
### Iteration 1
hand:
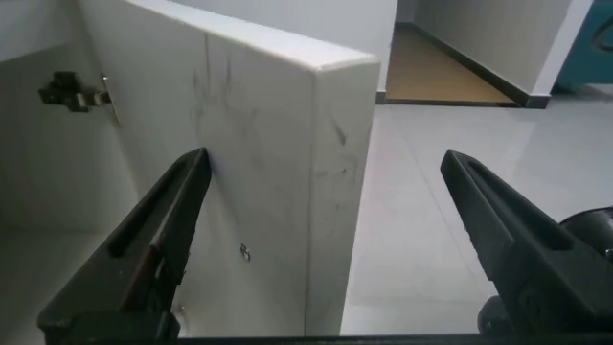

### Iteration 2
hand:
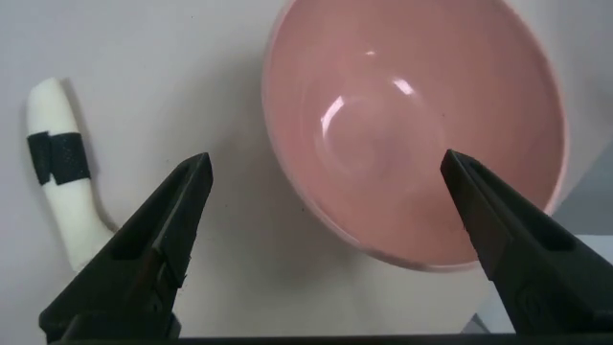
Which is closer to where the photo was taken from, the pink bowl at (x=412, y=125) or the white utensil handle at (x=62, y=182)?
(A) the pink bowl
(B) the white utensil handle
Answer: (B) the white utensil handle
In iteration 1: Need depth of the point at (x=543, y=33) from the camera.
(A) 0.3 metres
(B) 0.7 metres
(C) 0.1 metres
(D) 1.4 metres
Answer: (D) 1.4 metres
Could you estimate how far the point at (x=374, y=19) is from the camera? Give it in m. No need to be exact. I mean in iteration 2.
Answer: 0.2 metres
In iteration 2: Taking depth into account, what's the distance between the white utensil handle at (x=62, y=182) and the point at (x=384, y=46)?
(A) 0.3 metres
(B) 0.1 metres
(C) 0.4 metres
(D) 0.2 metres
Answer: (D) 0.2 metres
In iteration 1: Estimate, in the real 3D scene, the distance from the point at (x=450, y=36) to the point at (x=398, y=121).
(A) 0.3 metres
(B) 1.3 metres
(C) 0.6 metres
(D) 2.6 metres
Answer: (B) 1.3 metres
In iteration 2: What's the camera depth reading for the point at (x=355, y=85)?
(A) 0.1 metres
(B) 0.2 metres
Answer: (B) 0.2 metres
